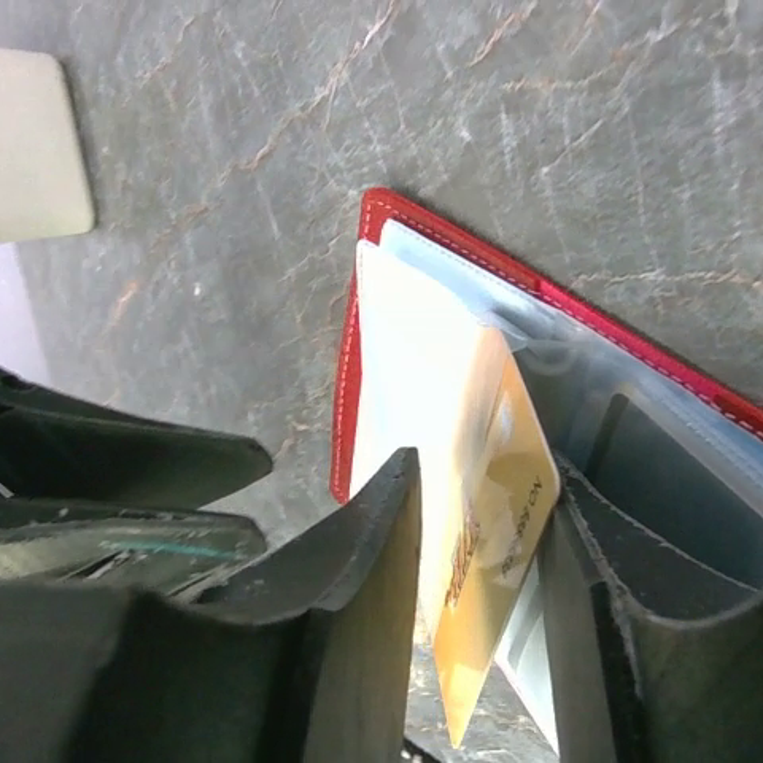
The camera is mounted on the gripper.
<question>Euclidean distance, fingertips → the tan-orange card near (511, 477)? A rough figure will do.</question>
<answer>2cm</answer>
